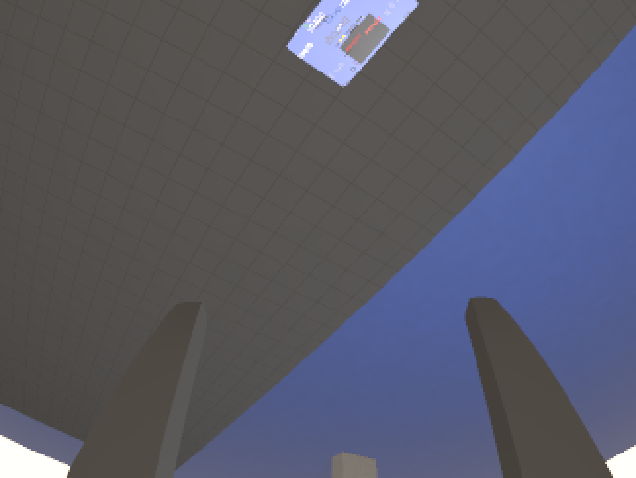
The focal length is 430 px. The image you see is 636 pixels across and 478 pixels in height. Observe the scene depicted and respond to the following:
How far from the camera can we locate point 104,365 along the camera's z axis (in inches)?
21.35

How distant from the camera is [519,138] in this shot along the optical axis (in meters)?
0.327

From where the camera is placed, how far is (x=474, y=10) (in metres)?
0.265

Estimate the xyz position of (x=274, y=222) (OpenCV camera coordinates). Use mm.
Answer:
(-39, -15, 386)

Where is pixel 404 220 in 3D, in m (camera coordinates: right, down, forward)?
(0.078, -0.017, 0.383)

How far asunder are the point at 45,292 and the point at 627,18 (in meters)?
0.668

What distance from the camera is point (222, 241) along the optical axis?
0.401 meters

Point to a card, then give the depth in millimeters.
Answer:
(351, 22), 276 millimeters

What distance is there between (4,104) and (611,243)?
1959 millimetres

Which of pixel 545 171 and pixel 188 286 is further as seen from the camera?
pixel 545 171

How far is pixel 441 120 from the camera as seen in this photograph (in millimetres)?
322

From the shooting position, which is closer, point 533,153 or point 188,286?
point 188,286

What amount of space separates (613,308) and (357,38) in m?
2.138

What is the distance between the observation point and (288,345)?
497 mm

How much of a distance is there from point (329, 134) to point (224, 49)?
106 millimetres

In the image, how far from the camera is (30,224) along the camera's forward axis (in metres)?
0.388

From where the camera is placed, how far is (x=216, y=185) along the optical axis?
0.362 m
